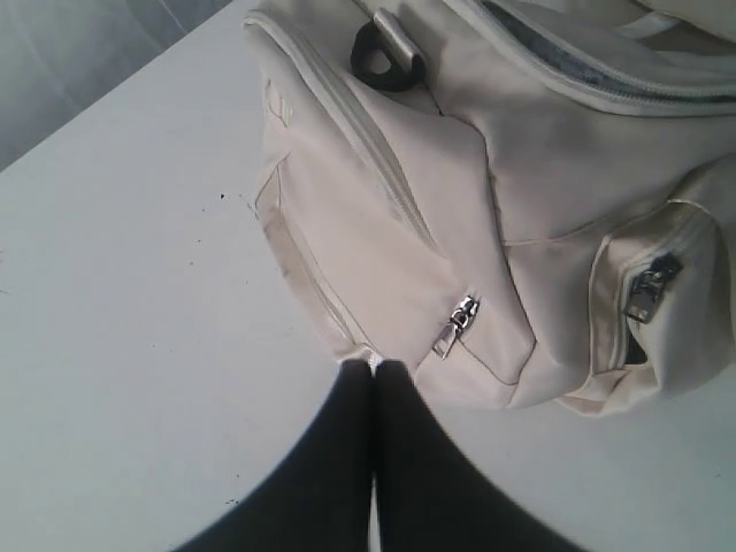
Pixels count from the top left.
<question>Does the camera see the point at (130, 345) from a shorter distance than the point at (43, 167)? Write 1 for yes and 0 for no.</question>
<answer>1</answer>
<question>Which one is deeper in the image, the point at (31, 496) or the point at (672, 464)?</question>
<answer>The point at (31, 496).</answer>
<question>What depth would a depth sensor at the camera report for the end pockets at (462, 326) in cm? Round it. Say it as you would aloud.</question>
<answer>Thirty-one centimetres.</answer>
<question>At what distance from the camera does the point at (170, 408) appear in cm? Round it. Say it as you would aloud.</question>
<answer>Forty-three centimetres.</answer>
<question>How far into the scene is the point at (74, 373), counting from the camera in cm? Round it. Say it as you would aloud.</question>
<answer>Forty-eight centimetres.</answer>
